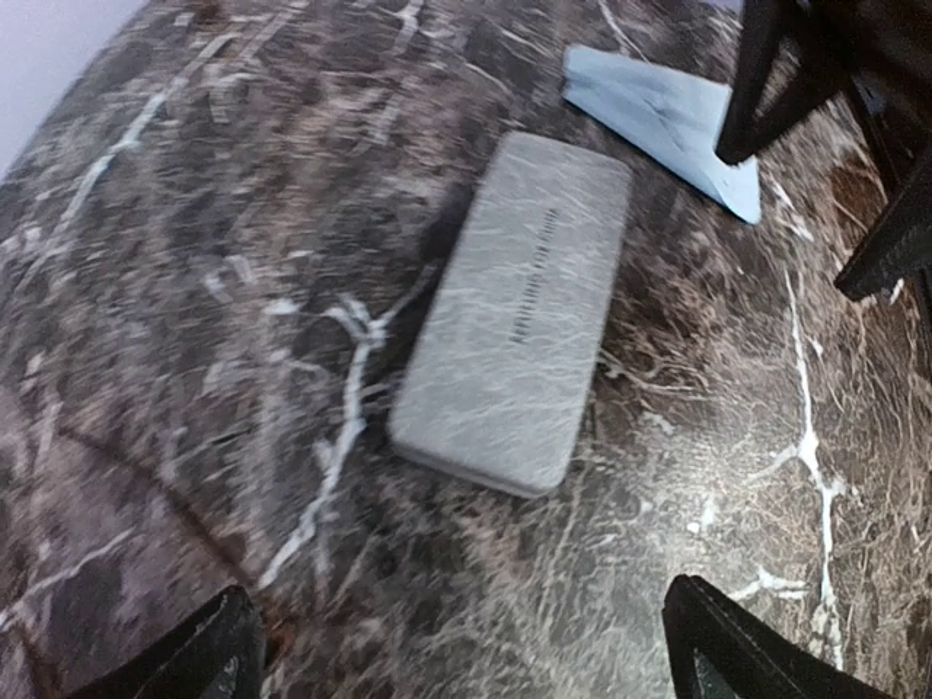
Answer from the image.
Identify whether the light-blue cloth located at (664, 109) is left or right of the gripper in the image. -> The answer is right.
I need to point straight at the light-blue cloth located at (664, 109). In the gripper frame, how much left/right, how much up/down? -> The gripper should go 0.133 metres to the right and 0.117 metres up.
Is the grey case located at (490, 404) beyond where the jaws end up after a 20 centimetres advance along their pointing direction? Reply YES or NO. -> NO.
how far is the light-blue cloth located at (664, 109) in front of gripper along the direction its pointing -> Estimated 0.256 metres.
